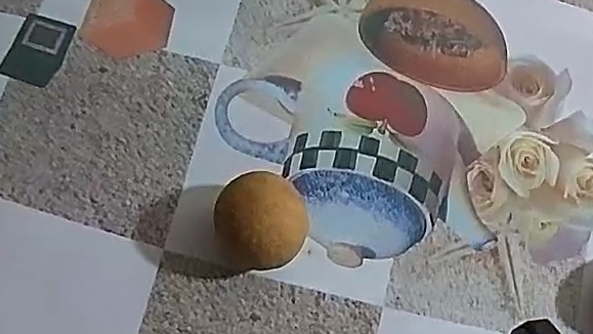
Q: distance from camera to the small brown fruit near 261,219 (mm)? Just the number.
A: 165
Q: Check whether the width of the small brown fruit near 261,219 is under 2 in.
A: yes
